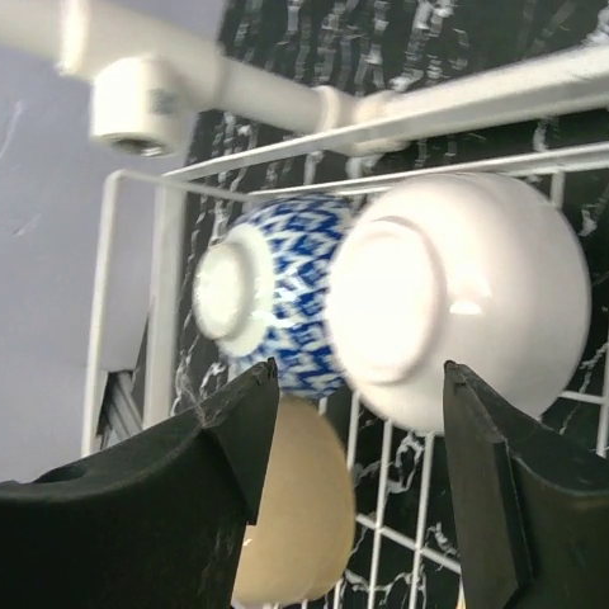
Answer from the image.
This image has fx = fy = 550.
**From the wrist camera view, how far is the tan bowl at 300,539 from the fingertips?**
About 15.1 cm

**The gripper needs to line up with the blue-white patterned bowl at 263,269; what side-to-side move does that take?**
Left 5.0 cm

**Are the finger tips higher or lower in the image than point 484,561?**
Higher

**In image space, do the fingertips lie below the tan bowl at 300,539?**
No

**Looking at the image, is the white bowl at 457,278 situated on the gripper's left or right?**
Right

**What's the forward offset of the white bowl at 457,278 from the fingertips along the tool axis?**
About 4.1 cm

